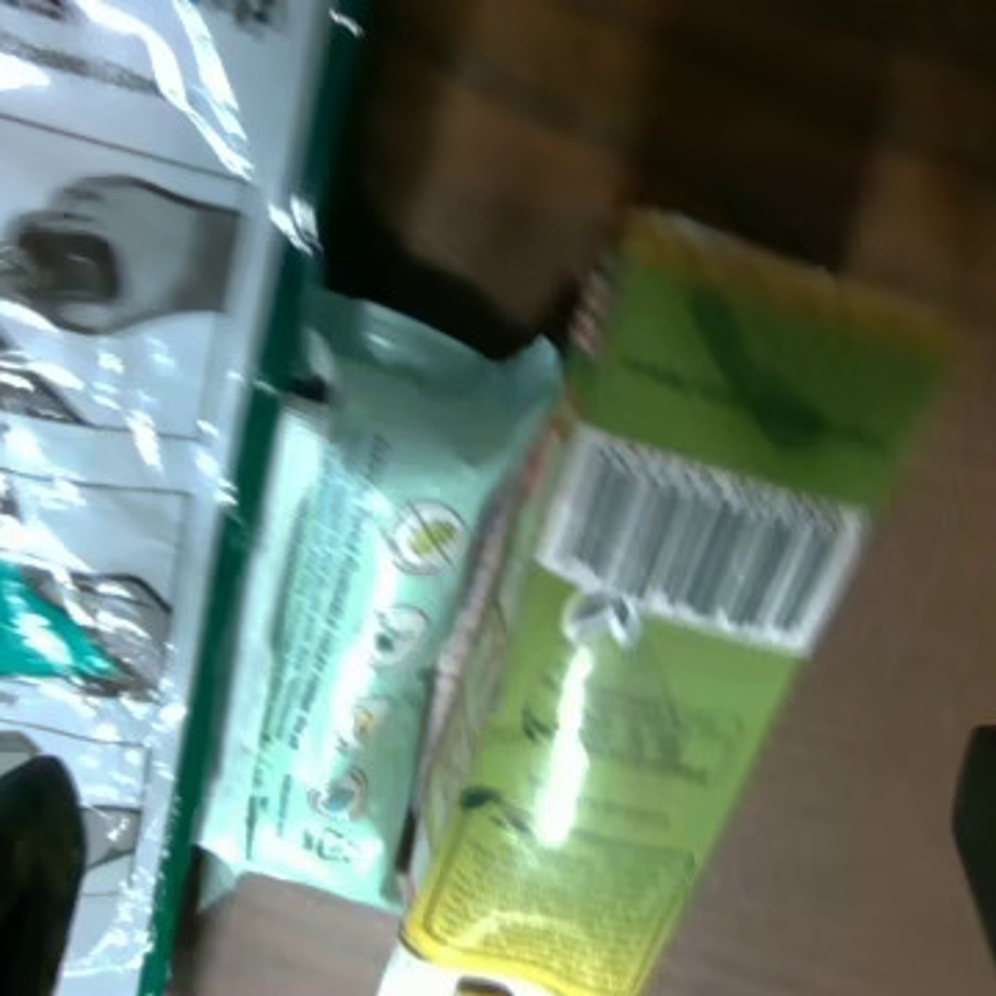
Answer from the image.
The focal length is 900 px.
Is the black barcode seen at [701, 540] on the left or right of the gripper as seen in the photo?
To grasp the black barcode seen at [701, 540], the jaws have to slide right.
Give me the in-plane correction for aiming the gripper at the packet seen at [748, 372].
For a straight-on approach to the packet seen at [748, 372], shift the end effector 28 millimetres to the right and 41 millimetres up.
If the hand keeps moving straight where it points, how far until the fingertips are level with the packet seen at [748, 372]?
The forward distance from the fingertips along the gripper's axis to the packet seen at [748, 372] is 27 millimetres.
Please estimate how far the black barcode seen at [701, 540] lies ahead of the gripper tips along its pointing axis.
To be level with the black barcode seen at [701, 540], the gripper must still advance 24 millimetres.
